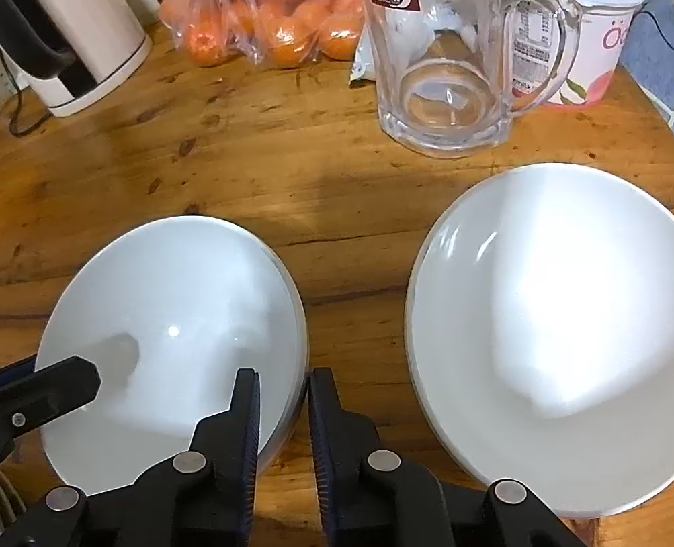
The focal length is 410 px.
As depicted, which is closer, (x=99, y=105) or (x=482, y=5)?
(x=482, y=5)

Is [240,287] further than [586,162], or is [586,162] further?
[586,162]

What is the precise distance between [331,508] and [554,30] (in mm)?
234

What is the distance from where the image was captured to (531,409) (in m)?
0.129

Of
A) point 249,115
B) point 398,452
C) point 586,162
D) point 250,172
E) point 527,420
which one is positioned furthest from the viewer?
point 249,115

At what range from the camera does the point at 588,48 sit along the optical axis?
174 mm

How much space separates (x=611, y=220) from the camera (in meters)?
0.123

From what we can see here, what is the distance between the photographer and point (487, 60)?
0.540 ft

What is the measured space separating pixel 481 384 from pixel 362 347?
0.066 m

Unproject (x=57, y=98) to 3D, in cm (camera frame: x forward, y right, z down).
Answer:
(33.3, -28.7, -18.8)

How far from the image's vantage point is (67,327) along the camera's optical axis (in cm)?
14.7

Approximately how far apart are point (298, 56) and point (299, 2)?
52 mm

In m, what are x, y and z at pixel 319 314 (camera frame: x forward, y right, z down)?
(0.188, -0.008, 0.019)

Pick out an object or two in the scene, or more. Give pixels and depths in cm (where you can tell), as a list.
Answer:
- glass jug (452, 41)
- round wooden worktop (156, 168): 26.4 cm

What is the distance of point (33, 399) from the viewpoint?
0.353 ft

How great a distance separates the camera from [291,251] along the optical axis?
0.207 m

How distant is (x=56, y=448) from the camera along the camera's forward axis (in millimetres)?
125

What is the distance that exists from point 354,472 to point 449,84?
0.174 metres
